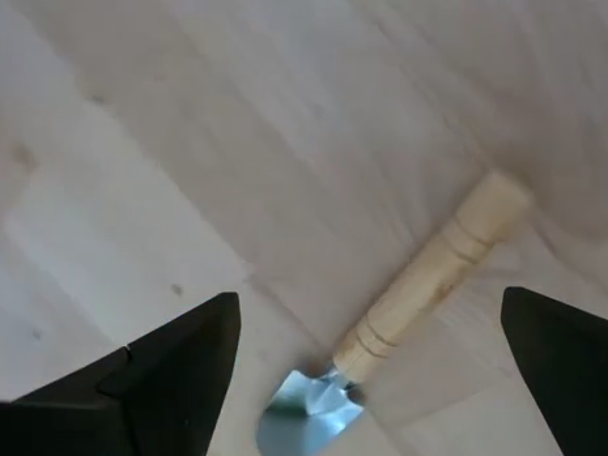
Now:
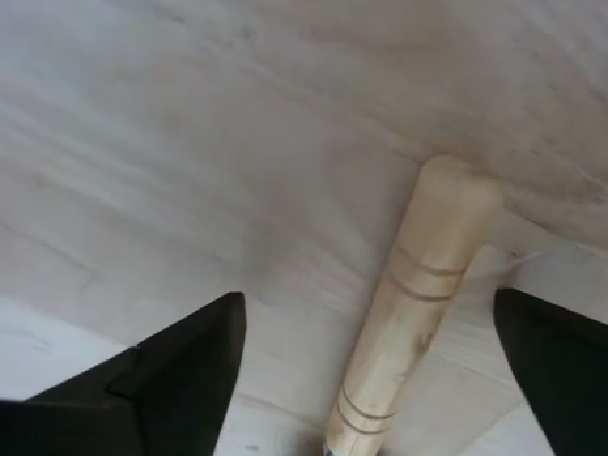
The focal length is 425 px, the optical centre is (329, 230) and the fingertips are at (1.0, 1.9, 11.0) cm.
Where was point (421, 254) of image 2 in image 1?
[469, 224]
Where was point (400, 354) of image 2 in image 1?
[425, 294]
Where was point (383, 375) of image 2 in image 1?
[405, 308]
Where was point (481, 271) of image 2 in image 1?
[498, 265]
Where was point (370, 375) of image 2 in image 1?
[396, 305]
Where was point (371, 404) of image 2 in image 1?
[385, 328]
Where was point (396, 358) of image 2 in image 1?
[421, 296]
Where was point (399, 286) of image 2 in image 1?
[445, 242]
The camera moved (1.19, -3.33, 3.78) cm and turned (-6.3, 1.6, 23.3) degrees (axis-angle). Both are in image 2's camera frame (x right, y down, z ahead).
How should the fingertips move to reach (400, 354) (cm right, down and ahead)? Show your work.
In image 1: (425, 294)
Lens distortion: small
Corrected for the turn = (425, 294) rotated by (6.3, -1.6, -23.3) degrees = (420, 208)
Parallax in y = 208 - 354 = -146 px
Pixels from centre = 208 - 230 = -22 px
Depth = (focal length * move down - pixels from centre * move ahead) / parallax = (425 * (-3.33) - (-22) * 3.78) / (-146) = (-1415.25 - (-83.16)) / (-146) = -1332.09 / (-146) = 9.1 cm
Right of the camera = (x - centre x) * depth / focal length = (400 - 329) * 9.1 / 425 = 1.5 cm
Down from the camera = (y - centre y) * depth / focal length = (354 - 230) * 9.1 / 425 = 2.7 cm
From the fingertips = (right, down, depth) - fingertips = (1.5, 2.7, 9.1) - (1.0, 1.9, 11.0) = (0.5, 0.8, -1.9) cm
Between the fingers? yes
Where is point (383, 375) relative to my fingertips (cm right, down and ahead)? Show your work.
In image 1: (405, 308)
Lens distortion: small
Corrected for the turn = (405, 308) rotated by (6.3, -1.6, -23.3) degrees = (407, 228)
Parallax in y = 228 - 375 = -147 px
Pixels from centre = 228 - 230 = -2 px
Depth = (focal length * move down - pixels from centre * move ahead) / parallax = (425 * (-3.33) - (-2) * 3.78) / (-147) = (-1415.25 - (-7.56)) / (-147) = -1407.69 / (-147) = 9.6 cm
Right of the camera = (x - centre x) * depth / focal length = (383 - 329) * 9.6 / 425 = 1.2 cm
Down from the camera = (y - centre y) * depth / focal length = (375 - 230) * 9.6 / 425 = 3.3 cm
From the fingertips = (right, down, depth) - fingertips = (1.2, 3.3, 9.6) - (1.0, 1.9, 11.0) = (0.2, 1.4, -1.4) cm
Between the fingers? yes
